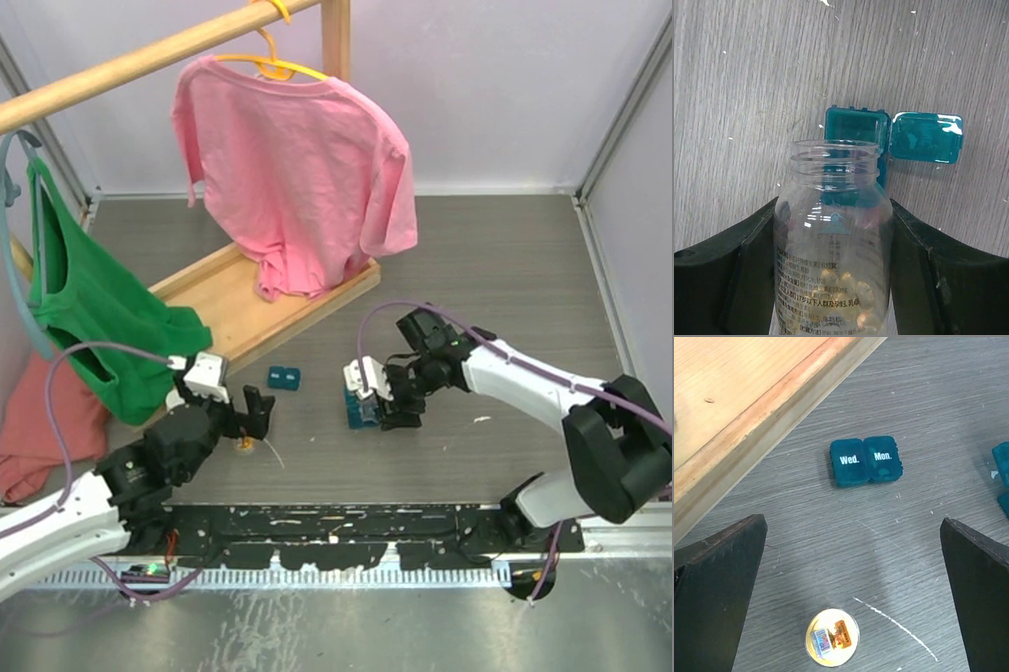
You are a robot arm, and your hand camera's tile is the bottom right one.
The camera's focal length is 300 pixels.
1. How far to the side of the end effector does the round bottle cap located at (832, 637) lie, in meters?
Around 0.014 m left.
